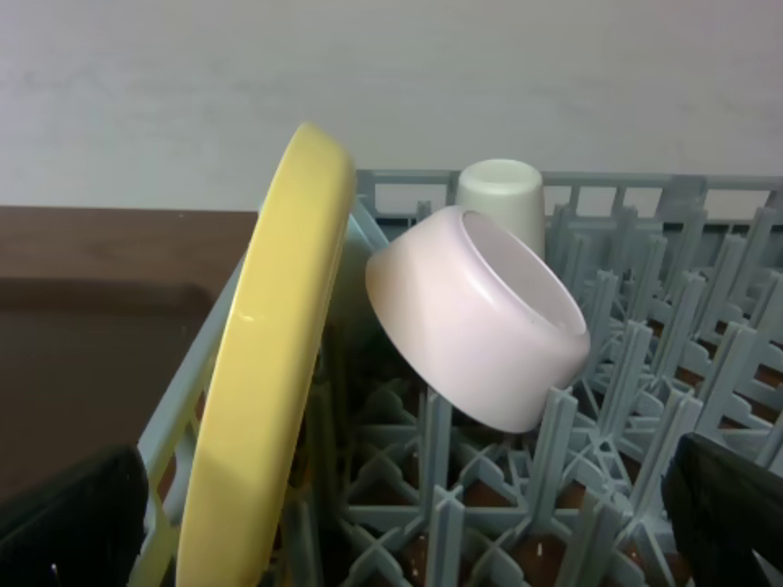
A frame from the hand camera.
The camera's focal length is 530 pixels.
Side of the brown serving tray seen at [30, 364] with respect to the end effector: left or right? Reply in plain English. With the gripper as reference, the brown serving tray sits to the left.
How far must you still advance to be level with the brown serving tray? Reply in plain English. The brown serving tray lies ahead of the gripper tips, along the gripper axis, by 9.6 inches.
Is the yellow plate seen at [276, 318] positioned to the left or right of the gripper in this frame? Reply in plain English. With respect to the fingers, the yellow plate is located on the left.
Which one, up or down in the camera frame, makes the tool point straight at the yellow plate? Reply in plain English. To be aimed dead at the yellow plate, I should move in my camera view up.
